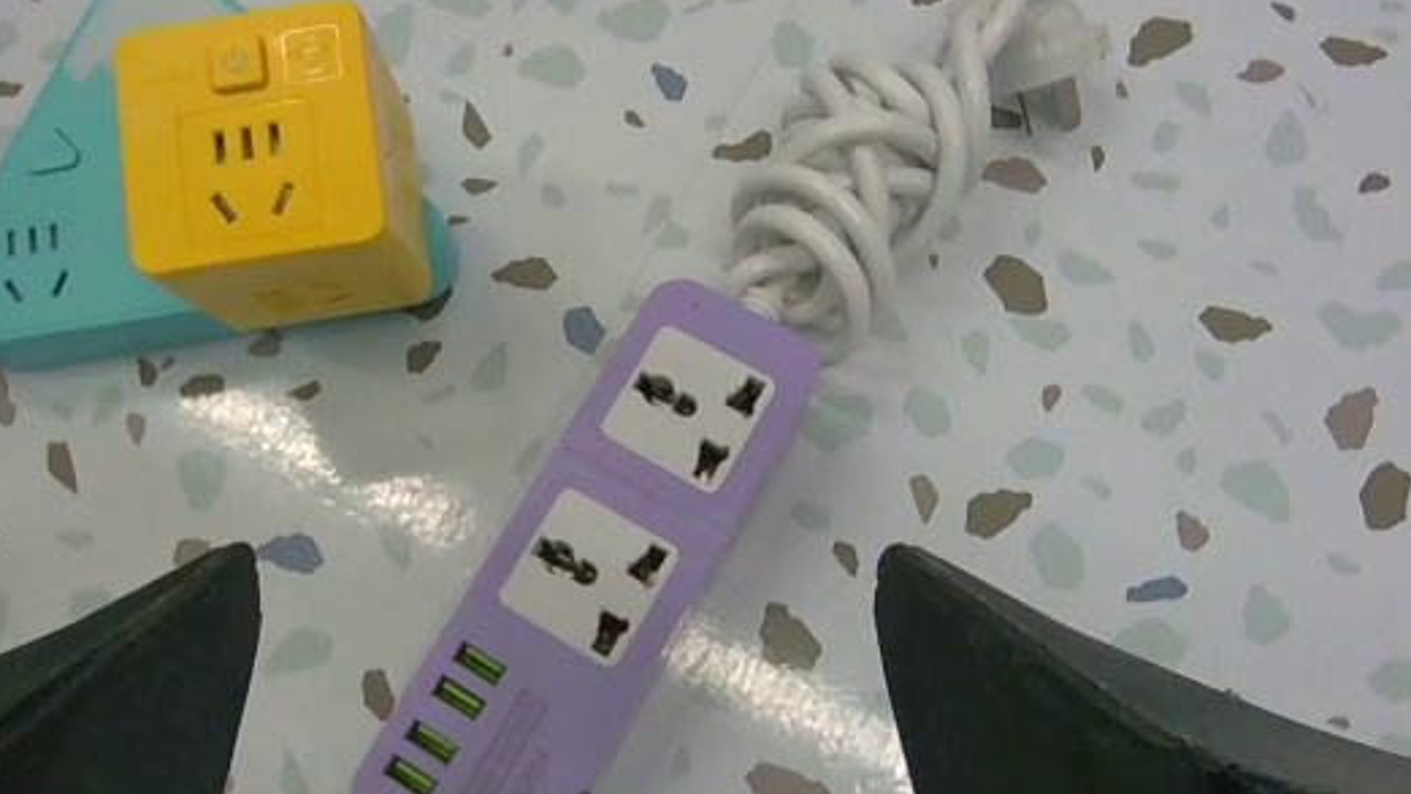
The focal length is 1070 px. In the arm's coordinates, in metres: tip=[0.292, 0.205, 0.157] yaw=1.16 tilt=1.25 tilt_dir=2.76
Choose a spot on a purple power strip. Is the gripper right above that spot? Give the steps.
Purple power strip: at (526, 697)
Spot straight below the gripper: (607, 689)
Offset right in the picture ≈ -0.020 m
Offset up in the picture ≈ -0.002 m
Picture right, in the arm's axes = (cos(yaw), sin(yaw)) = (cos(1.16), sin(1.16)) = (0.399, 0.917)
Picture up, in the arm's axes = (-sin(yaw), cos(yaw)) = (-0.917, 0.399)
Move = offset right × picture right + offset up × picture up = -0.020 × (0.399, 0.917) + (-0.002) × (-0.917, 0.399) = (-0.006, -0.019) m
New position = tip + move = (0.292, 0.205) + (-0.006, -0.019) = (0.286, 0.186) m
Length of the move = √((-0.006)² + (-0.019)²) = 0.01992 m
Lined up (within 0.02 m)? 0.01992 < 0.02, so yes
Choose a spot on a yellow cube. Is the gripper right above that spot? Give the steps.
Yellow cube: at (266, 131)
Spot straight below the gripper: (607, 689)
Offset right in the picture ≈ -0.072 m
Offset up in the picture ≈ 0.115 m
Picture right, in the arm's axes = (cos(yaw), sin(yaw)) = (cos(1.16), sin(1.16)) = (0.399, 0.917)
Picture up, in the arm's axes = (-sin(yaw), cos(yaw)) = (-0.917, 0.399)
Move = offset right × picture right + offset up × picture up = -0.072 × (0.399, 0.917) + 0.115 × (-0.917, 0.399) = (-0.134, -0.020) m
New position = tip + move = (0.292, 0.205) + (-0.134, -0.020) = (0.158, 0.185) m
Length of the move = √((-0.134)² + (-0.020)²) = 0.135 m
Lined up (within 0.02 m)? 0.135 ≥ 0.02, so no
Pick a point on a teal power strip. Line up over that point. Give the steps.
Teal power strip: at (39, 285)
Spot straight below the gripper: (607, 689)
Offset right in the picture ≈ -0.159 m
Offset up in the picture ≈ 0.113 m
Picture right, in the arm's axes = (cos(yaw), sin(yaw)) = (cos(1.16), sin(1.16)) = (0.399, 0.917)
Picture up, in the arm's axes = (-sin(yaw), cos(yaw)) = (-0.917, 0.399)
Move = offset right × picture right + offset up × picture up = -0.159 × (0.399, 0.917) + 0.113 × (-0.917, 0.399) = (-0.167, -0.101) m
New position = tip + move = (0.292, 0.205) + (-0.167, -0.101) = (0.125, 0.104) m
Length of the move = √((-0.167)² + (-0.101)²) = 0.195 m
Already lined up (within 0.02 m)? 0.195 ≥ 0.02, so no
